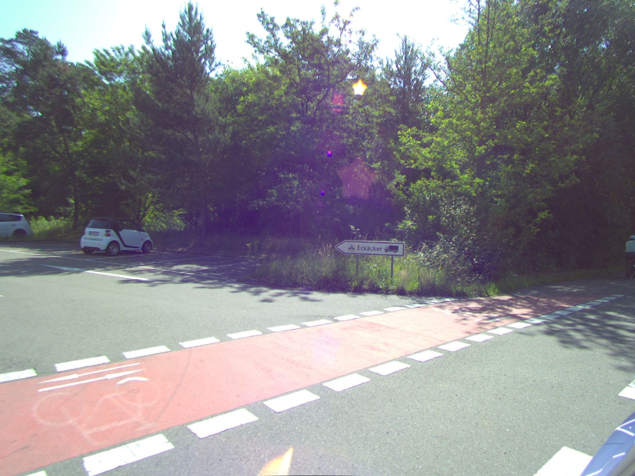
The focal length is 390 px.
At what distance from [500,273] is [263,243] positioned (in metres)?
10.3

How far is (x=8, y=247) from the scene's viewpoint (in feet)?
55.9

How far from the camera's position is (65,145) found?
29.5 m

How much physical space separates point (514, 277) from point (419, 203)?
5.19 meters

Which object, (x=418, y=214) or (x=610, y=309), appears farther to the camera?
(x=418, y=214)

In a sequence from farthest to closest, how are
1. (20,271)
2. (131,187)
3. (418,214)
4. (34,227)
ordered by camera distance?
1. (34,227)
2. (131,187)
3. (418,214)
4. (20,271)

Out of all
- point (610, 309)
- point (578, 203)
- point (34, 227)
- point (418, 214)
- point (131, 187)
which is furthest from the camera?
point (34, 227)

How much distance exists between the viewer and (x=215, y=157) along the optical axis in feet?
60.8

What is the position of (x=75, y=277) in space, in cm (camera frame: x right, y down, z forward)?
(-642, 100, 1036)

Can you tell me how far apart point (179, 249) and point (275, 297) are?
1160 centimetres

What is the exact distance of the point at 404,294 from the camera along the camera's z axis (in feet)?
32.8

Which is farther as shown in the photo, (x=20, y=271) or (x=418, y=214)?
(x=418, y=214)

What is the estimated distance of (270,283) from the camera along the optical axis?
11.0 metres

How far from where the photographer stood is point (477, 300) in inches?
361

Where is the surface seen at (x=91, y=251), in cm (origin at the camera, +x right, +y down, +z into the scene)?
(-968, 55, 1680)

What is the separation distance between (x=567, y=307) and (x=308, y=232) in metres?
14.2

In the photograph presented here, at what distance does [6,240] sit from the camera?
2024 cm

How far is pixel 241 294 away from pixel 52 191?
21135 millimetres

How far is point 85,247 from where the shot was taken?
1657 cm

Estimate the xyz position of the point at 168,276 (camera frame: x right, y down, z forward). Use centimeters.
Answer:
(-436, 107, 1148)

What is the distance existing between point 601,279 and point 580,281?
1765 mm

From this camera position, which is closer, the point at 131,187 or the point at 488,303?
the point at 488,303

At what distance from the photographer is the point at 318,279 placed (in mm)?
10784
